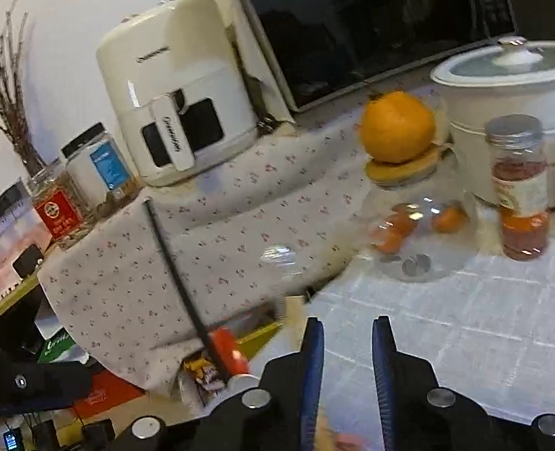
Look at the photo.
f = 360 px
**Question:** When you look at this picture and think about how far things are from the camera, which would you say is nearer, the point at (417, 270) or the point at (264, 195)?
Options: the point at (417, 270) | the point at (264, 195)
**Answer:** the point at (417, 270)

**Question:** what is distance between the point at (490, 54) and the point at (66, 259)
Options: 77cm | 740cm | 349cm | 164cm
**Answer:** 77cm

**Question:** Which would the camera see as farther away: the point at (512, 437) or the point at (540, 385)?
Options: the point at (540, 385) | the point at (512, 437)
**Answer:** the point at (540, 385)

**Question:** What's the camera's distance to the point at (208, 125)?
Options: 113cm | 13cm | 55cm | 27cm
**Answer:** 55cm

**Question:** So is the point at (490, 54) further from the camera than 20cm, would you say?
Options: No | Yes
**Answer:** Yes

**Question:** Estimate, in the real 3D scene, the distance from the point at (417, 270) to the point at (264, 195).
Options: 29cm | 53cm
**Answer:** 29cm

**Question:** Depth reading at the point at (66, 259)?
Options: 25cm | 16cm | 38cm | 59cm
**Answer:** 59cm

